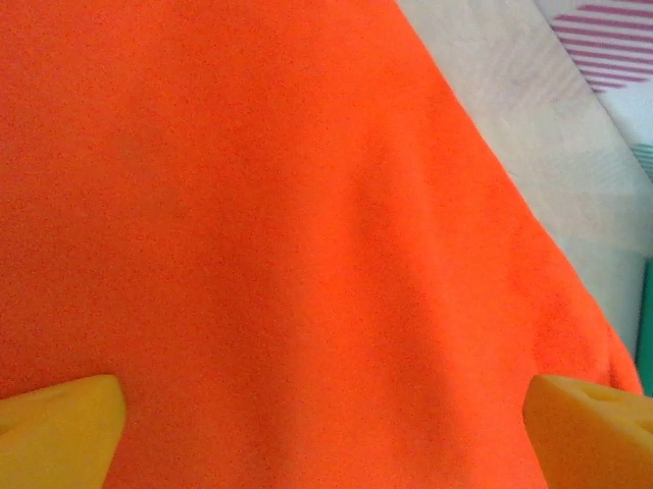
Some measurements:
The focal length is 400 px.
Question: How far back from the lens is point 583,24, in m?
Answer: 0.238 metres.

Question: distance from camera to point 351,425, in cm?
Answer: 13.8 centimetres.

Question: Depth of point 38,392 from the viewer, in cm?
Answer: 8.0 centimetres.

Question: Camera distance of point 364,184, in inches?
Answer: 5.6 inches.

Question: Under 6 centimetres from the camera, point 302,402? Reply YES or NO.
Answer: NO.

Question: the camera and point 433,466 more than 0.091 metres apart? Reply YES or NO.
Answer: YES.

